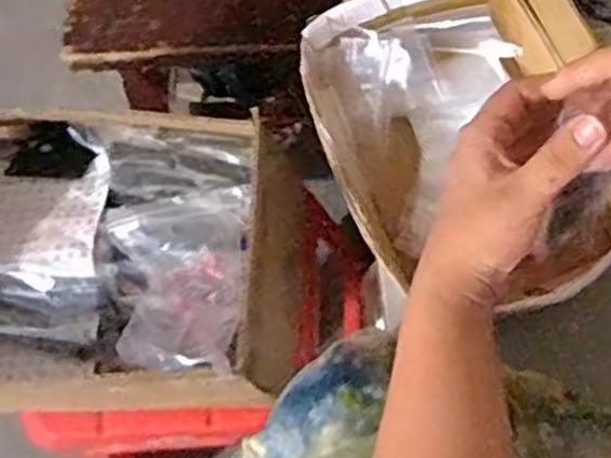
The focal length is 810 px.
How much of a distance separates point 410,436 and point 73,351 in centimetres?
46.9

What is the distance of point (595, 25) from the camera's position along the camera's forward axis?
1.848 ft

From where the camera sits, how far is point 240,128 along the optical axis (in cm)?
83.0

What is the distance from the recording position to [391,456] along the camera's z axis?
0.38 m

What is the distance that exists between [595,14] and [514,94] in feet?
0.65

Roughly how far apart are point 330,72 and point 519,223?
25.6 centimetres

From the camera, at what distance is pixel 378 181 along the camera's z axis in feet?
1.99

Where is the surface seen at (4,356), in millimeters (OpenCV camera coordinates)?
(-257, 108, 800)

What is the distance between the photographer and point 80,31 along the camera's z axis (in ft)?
3.57

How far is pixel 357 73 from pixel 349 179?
0.09 meters

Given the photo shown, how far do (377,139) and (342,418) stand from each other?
0.800 ft

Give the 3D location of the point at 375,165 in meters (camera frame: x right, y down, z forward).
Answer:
(0.055, -0.049, 0.608)

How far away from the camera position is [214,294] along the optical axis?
2.520ft

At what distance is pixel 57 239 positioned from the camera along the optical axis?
0.81 m

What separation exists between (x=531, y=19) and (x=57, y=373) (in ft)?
1.71

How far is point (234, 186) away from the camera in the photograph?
2.557ft

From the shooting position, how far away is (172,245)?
77.8cm

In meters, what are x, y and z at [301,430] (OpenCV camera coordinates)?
(0.001, 0.105, 0.449)
